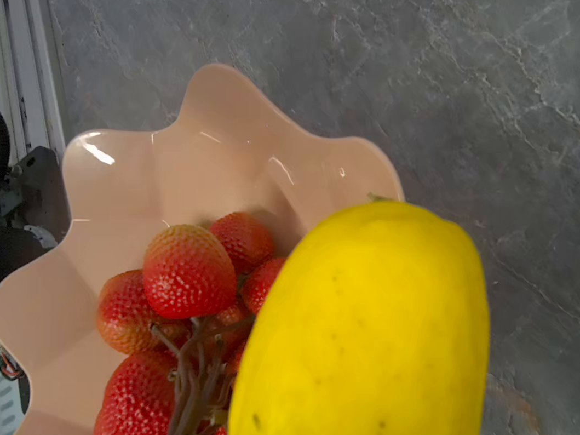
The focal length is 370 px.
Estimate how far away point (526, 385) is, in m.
0.169
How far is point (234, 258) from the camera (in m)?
0.184
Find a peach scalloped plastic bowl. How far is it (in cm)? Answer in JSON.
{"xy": [234, 159], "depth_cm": 20.2}
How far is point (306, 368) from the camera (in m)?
0.061
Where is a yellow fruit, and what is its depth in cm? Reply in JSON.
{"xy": [355, 417], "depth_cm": 5.9}
